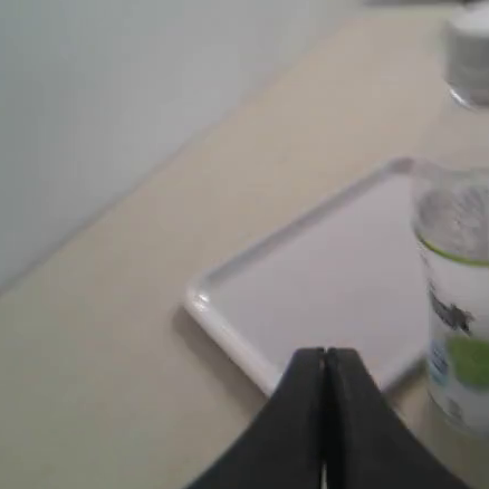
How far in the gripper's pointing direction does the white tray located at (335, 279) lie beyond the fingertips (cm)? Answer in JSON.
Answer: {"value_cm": 28.1}
